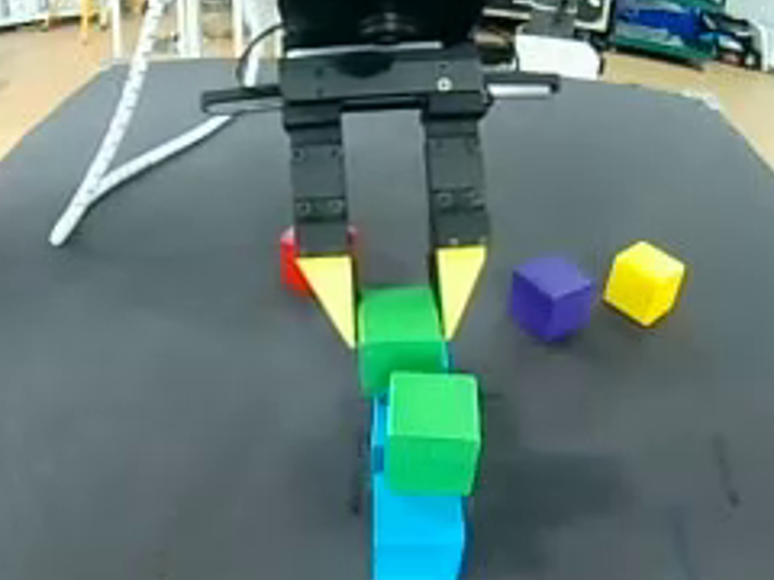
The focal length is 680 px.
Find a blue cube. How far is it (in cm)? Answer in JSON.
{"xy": [417, 530], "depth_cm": 22.3}
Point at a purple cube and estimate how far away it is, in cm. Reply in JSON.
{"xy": [546, 294], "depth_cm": 33.1}
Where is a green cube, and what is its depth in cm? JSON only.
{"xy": [433, 407], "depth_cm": 22.3}
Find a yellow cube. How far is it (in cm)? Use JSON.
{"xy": [649, 278], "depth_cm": 35.3}
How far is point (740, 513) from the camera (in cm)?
27.3
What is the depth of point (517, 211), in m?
0.447
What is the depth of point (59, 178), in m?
0.444
